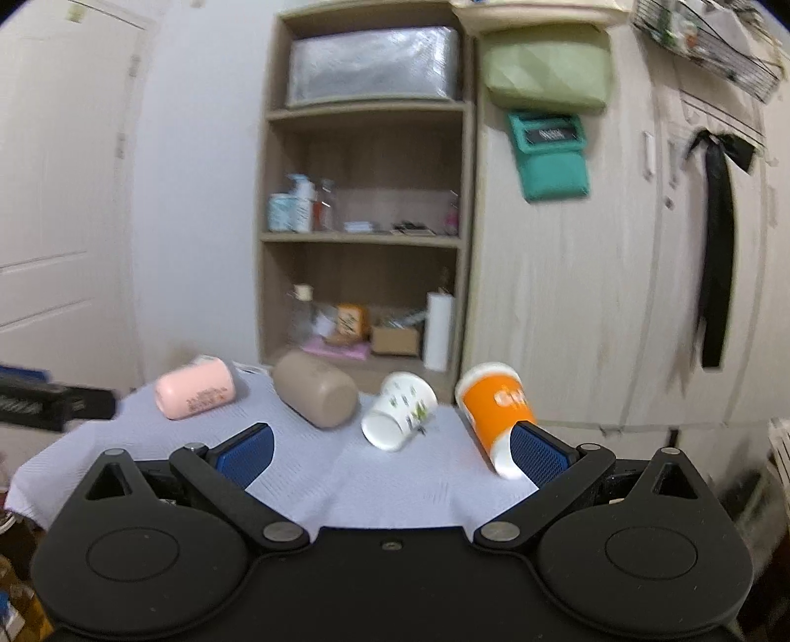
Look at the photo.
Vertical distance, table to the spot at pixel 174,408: 21 mm
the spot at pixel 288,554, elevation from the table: 194 mm
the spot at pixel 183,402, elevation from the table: 28 mm
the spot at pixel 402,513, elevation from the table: 0 mm
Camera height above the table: 243 mm
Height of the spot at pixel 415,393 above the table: 54 mm
